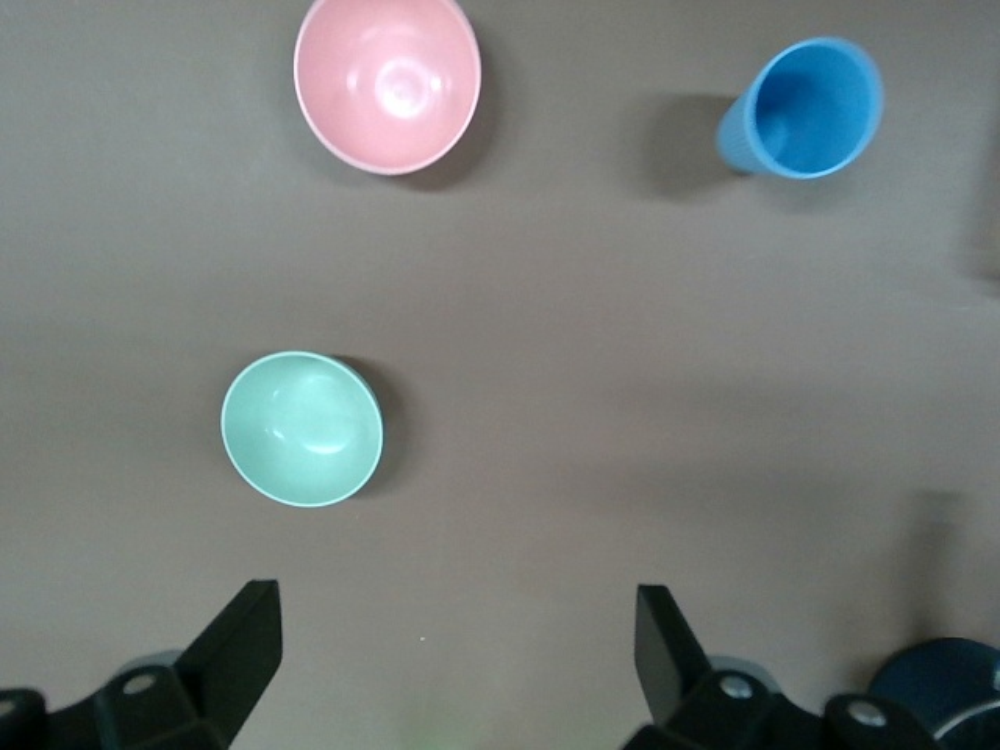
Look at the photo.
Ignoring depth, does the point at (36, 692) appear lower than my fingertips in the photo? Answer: yes
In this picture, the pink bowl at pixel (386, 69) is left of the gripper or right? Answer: left
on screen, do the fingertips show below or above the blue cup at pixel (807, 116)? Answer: below
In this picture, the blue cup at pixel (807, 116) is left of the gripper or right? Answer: right
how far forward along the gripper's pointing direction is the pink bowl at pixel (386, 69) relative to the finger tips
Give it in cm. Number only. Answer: 34.0
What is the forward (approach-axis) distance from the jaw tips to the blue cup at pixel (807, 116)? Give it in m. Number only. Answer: 0.310
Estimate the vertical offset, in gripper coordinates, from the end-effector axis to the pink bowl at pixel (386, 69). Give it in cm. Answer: up 26.3
